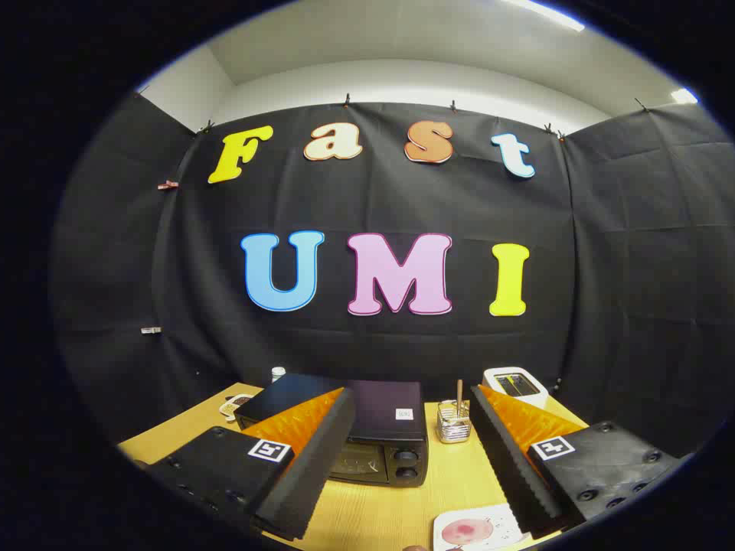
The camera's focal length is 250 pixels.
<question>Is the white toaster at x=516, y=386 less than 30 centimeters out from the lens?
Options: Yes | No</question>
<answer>No</answer>
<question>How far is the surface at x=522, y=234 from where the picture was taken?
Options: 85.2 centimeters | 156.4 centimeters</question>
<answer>85.2 centimeters</answer>
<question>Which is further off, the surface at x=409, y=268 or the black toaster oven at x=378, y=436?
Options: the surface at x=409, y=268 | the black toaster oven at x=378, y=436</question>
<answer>the surface at x=409, y=268</answer>
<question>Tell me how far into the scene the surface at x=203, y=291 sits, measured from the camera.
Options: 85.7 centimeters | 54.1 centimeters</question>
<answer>85.7 centimeters</answer>
